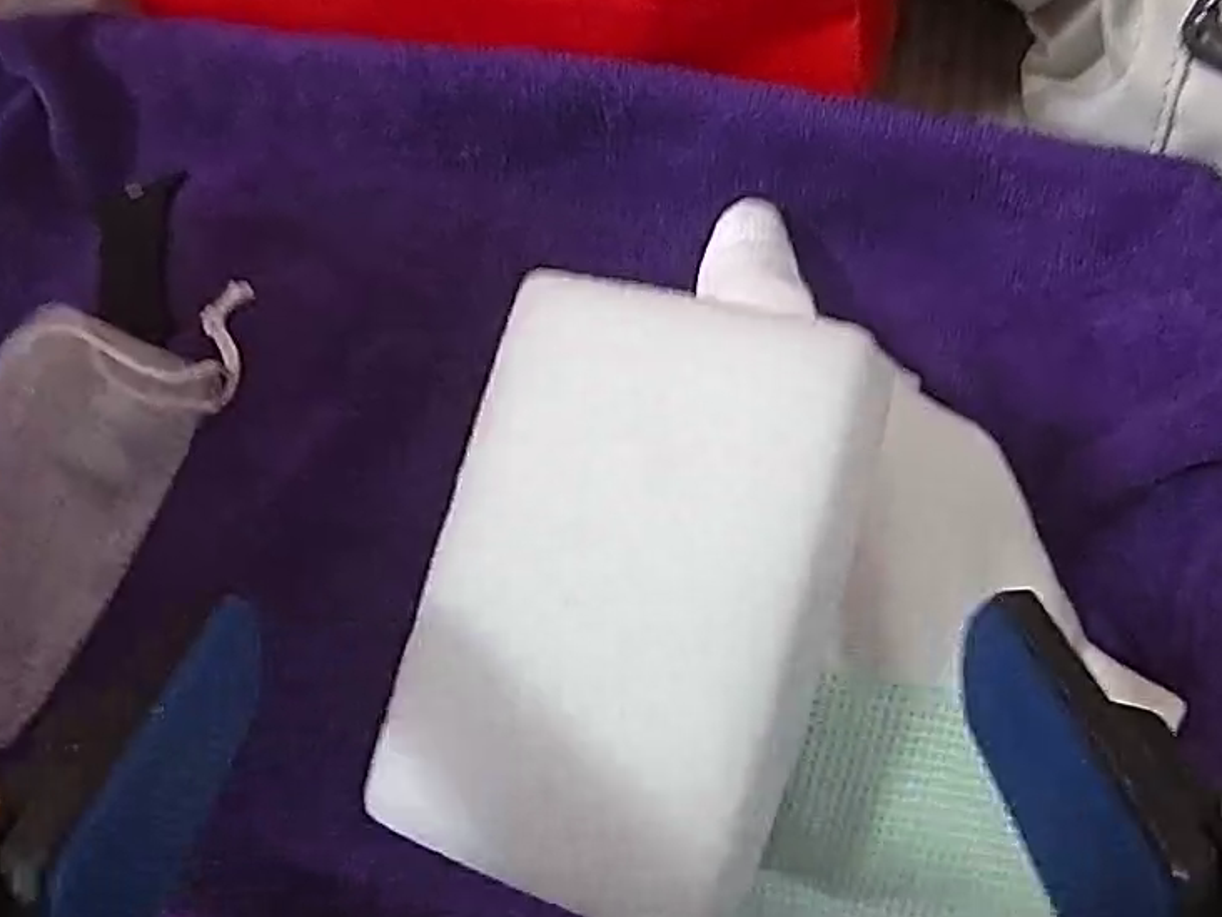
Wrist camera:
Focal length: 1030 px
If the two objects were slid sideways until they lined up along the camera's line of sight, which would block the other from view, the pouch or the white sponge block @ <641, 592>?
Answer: the white sponge block
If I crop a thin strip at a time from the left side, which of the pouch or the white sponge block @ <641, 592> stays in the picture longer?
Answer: the white sponge block
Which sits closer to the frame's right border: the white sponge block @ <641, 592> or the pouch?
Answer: the white sponge block
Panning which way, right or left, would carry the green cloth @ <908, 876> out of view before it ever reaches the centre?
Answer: left
